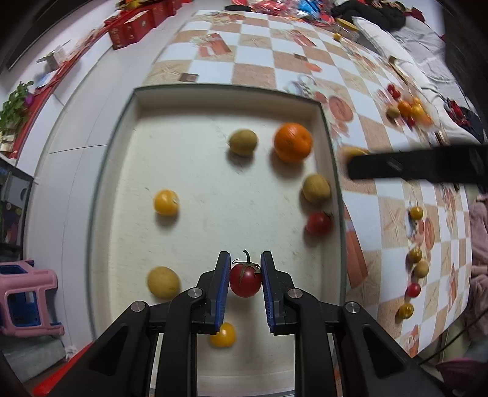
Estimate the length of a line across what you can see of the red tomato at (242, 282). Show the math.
Physical size ≈ 2.5 cm
Opposite edges: (234, 293), (256, 263)
Size in the image = √((256 − 234)² + (293 − 263)²) = 37 px
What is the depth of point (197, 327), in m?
0.07
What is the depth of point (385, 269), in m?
0.17
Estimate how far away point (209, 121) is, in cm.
18.4
